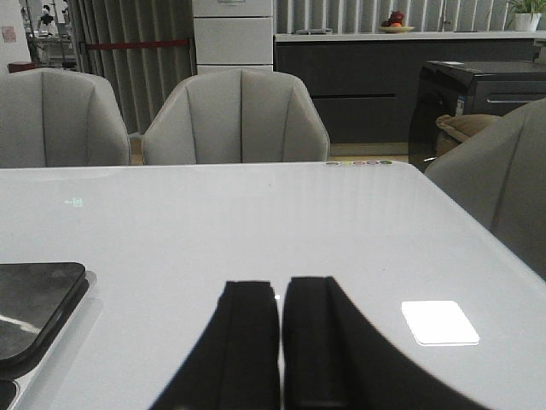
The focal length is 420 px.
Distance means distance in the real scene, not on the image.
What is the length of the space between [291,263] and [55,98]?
3.004 ft

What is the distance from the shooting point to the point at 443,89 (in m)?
1.841

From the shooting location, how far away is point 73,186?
0.770m

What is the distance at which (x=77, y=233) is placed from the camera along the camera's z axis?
1.951ft

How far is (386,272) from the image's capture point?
493 mm

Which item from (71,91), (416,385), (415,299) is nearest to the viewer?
(416,385)

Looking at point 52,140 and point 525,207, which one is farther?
point 52,140

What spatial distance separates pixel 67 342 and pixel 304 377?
1.224 ft

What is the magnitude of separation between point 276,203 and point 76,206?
32.5 centimetres

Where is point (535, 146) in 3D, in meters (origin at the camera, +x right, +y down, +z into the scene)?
(0.448, -0.082, 0.717)

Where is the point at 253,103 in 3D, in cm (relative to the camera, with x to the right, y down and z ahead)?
(-4.5, -24.7, 113.6)

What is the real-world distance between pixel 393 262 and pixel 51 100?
1.009 m

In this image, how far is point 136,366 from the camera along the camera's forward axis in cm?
36.1

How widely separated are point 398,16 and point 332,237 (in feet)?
9.725

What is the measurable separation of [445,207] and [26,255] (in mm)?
600

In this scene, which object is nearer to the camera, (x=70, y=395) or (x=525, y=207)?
(x=70, y=395)

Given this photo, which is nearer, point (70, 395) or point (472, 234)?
point (70, 395)

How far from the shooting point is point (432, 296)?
448mm

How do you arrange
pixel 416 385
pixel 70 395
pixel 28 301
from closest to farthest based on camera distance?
1. pixel 416 385
2. pixel 70 395
3. pixel 28 301

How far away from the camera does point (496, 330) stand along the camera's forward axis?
1.305ft

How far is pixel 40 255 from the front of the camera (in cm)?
54.0

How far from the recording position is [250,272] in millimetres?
495

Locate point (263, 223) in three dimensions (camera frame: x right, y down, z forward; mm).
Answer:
(-11, 41, 615)
